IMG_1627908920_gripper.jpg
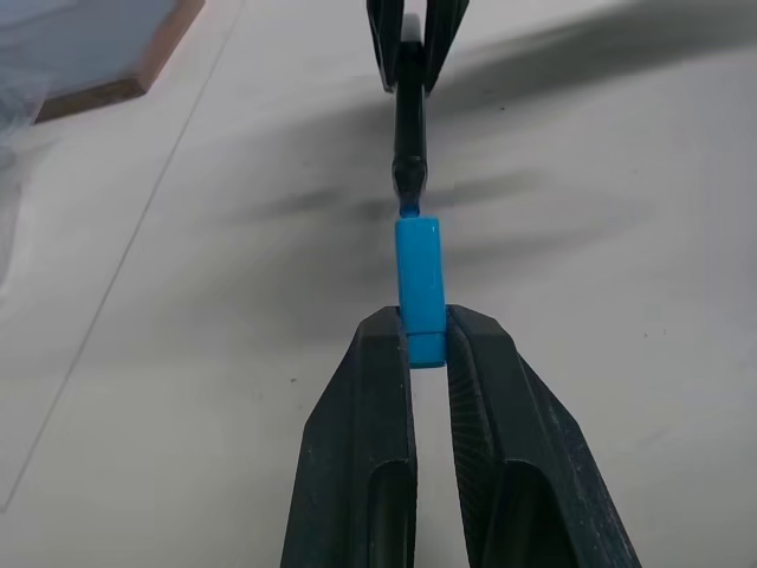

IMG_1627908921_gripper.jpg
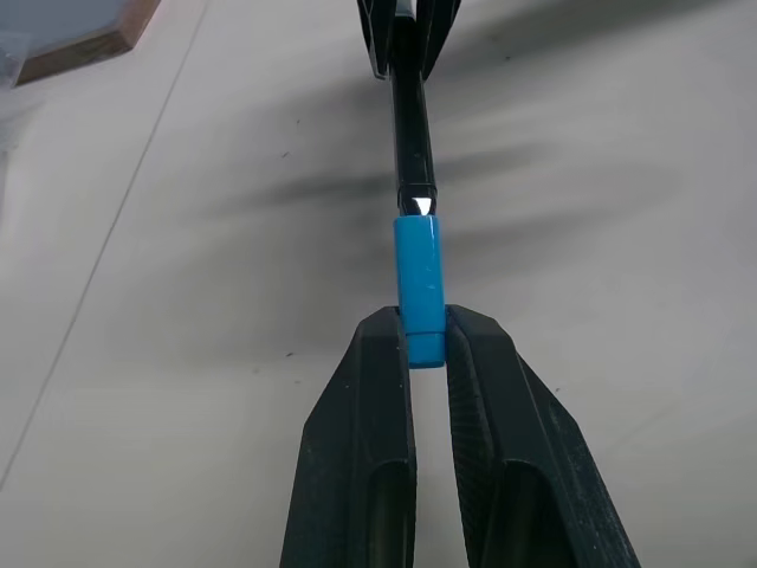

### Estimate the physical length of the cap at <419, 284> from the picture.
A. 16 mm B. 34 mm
B

